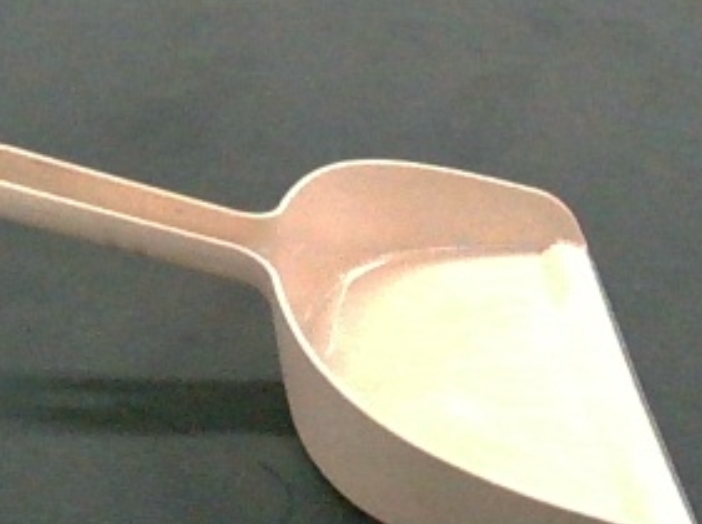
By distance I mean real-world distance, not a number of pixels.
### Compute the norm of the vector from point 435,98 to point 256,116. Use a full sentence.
Point 435,98 and point 256,116 sit about 134 mm from each other.

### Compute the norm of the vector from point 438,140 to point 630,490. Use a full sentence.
Point 438,140 and point 630,490 sit about 333 mm from each other.

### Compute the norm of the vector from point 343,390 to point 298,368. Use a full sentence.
Point 343,390 and point 298,368 sit about 23 mm from each other.

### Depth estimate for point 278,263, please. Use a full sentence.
Looking through the camera, point 278,263 is about 426 mm away.

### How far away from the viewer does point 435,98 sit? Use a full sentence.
Seen from the camera, point 435,98 lies at a depth of 729 mm.

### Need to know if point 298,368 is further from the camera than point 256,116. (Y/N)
N

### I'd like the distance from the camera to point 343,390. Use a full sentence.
From the viewpoint of this photo, point 343,390 is 340 mm away.

